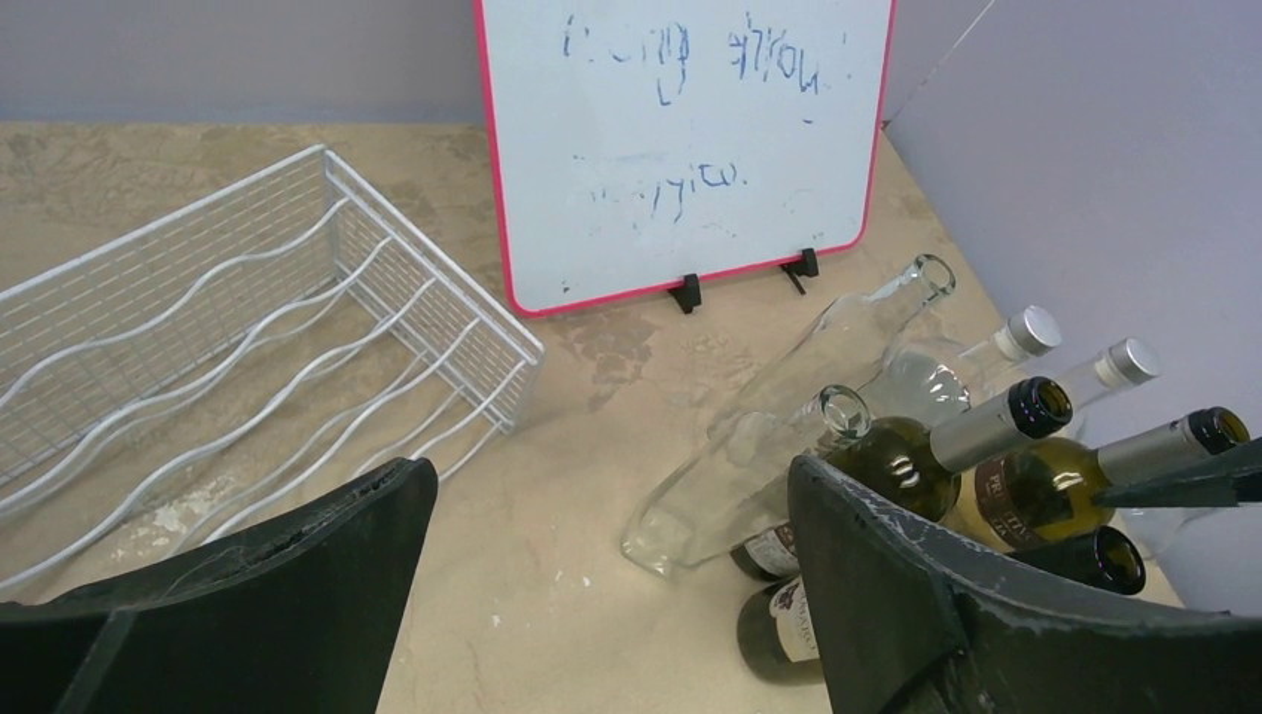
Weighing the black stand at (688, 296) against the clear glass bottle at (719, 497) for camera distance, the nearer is the clear glass bottle.
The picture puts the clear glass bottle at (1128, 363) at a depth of 453 mm.
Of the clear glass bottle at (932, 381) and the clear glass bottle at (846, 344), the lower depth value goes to the clear glass bottle at (846, 344).
